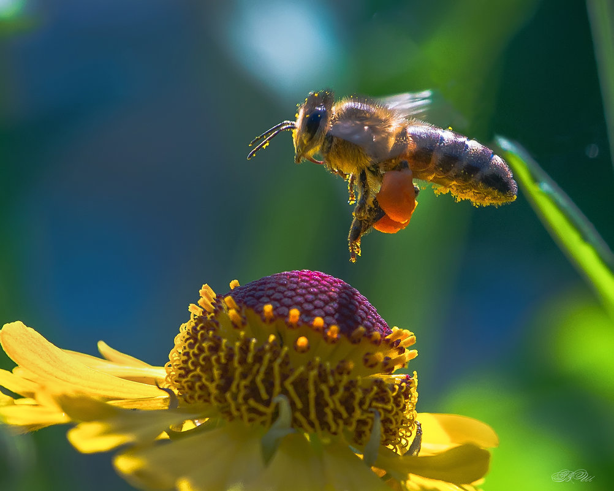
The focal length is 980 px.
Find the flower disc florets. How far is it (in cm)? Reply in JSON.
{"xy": [297, 357], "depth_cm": 5.4}
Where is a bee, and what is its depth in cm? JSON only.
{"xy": [391, 158], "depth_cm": 6.1}
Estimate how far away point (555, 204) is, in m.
0.056
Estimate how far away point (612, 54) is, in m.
0.056
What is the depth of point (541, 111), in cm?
7.7
